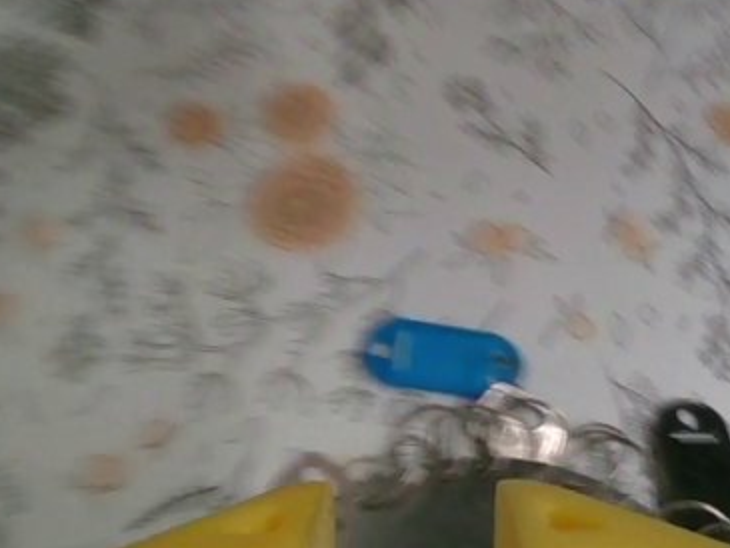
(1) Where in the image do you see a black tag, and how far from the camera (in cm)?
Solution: (695, 451), 22 centimeters
